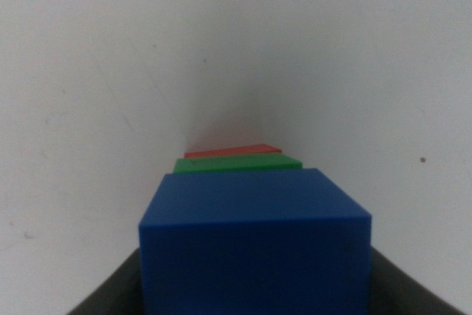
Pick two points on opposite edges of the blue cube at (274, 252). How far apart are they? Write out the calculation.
True size ≈ 5.5 cm
Opposite edges: (141, 252), (370, 252)
Size in the image = 370 − 141 = 229 px
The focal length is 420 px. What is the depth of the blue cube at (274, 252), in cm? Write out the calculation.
Distance = focal length × true size ÷ size in the image = 420 × 5.5 ÷ 229 = 10.1 cm
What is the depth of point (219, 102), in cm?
24.9
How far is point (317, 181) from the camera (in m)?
0.14
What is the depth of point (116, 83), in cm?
23.9
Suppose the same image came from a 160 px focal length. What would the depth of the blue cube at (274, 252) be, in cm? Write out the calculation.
Distance = focal length × true size ÷ size in the image = 160 × 5.5 ÷ 229 = 3.8 cm
